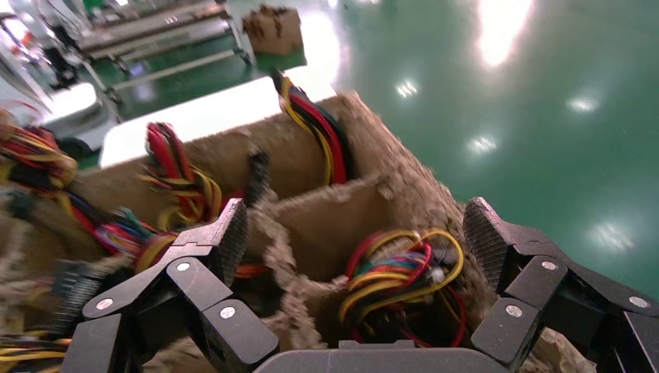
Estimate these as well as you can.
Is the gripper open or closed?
It is open
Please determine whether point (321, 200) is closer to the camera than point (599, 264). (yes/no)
yes
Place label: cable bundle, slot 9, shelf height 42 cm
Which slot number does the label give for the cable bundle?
The label gives slot 9.
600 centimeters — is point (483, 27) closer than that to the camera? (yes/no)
yes
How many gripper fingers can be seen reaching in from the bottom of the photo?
Two gripper fingers can be seen.
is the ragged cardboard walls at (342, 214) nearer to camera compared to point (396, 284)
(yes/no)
no
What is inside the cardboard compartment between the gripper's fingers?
A bundle of colourful wires
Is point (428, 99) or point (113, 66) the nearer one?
point (428, 99)
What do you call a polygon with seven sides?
A heptagon
